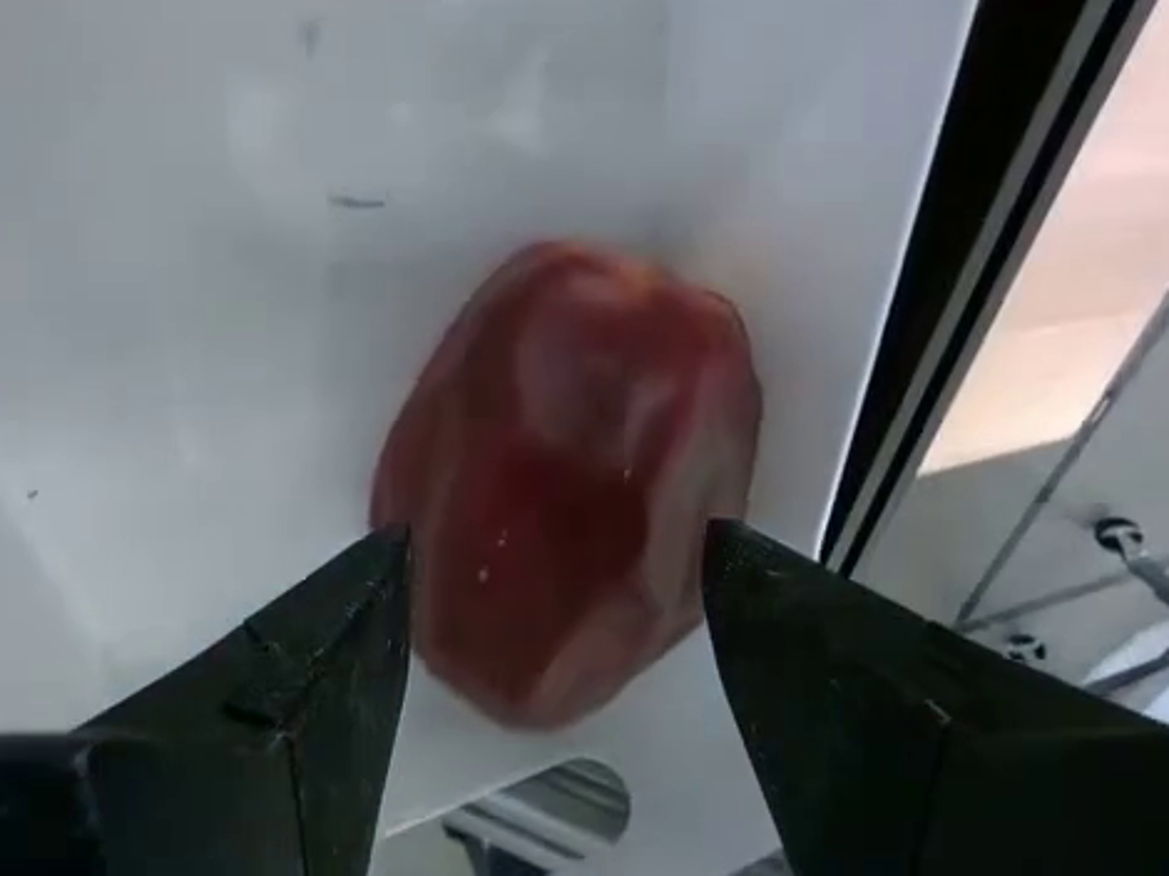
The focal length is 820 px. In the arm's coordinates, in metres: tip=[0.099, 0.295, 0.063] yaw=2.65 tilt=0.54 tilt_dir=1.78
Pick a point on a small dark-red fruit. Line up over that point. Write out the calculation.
Small dark-red fruit: at (575, 469)
Going straight down, the gripper lands at: (432, 306)
Offset right in the image ≈ 0.008 m
Offset up in the image ≈ 0.000 m
Image right, in the arm's axes = (cos(yaw), sin(yaw)) = (cos(2.65), sin(2.65)) = (-0.882, 0.472)
Image up, in the arm's axes = (-sin(yaw), cos(yaw)) = (-0.472, -0.882)
Move = offset right × image right + offset up × image up = 0.008 × (-0.882, 0.472) + 0.000 × (-0.472, -0.882) = (-0.007, 0.004) m
New position = tip + move = (0.099, 0.295) + (-0.007, 0.004) = (0.092, 0.299) m
Distance to move = √((-0.007)² + 0.004²) = 0.008 m
Lined up already (within 0.02 m)? 0.008 < 0.02, so yes
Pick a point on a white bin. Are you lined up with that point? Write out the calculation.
White bin: at (83, 307)
Going straight down, the gripper lands at: (432, 306)
Offset right in the image ≈ -0.057 m
Offset up in the image ≈ 0.013 m
Image right, in the arm's axes = (cos(yaw), sin(yaw)) = (cos(2.65), sin(2.65)) = (-0.882, 0.472)
Image up, in the arm's axes = (-sin(yaw), cos(yaw)) = (-0.472, -0.882)
Move = offset right × image right + offset up × image up = -0.057 × (-0.882, 0.472) + 0.013 × (-0.472, -0.882) = (0.044, -0.038) m
New position = tip + move = (0.099, 0.295) + (0.044, -0.038) = (0.143, 0.257) m
Distance to move = √(0.044² + (-0.038)²) = 0.058 m
Lined up (within 0.02 m)? 0.058 ≥ 0.02, so no
